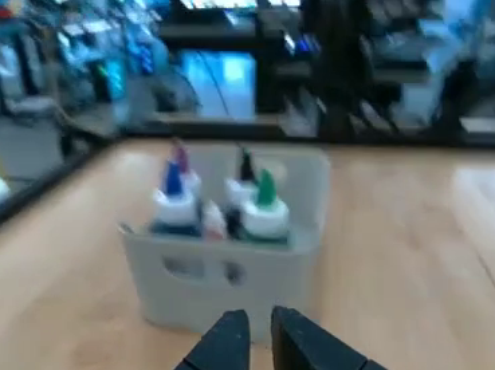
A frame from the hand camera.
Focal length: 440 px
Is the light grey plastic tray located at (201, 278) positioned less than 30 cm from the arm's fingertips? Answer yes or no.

yes

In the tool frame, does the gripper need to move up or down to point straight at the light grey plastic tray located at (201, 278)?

down

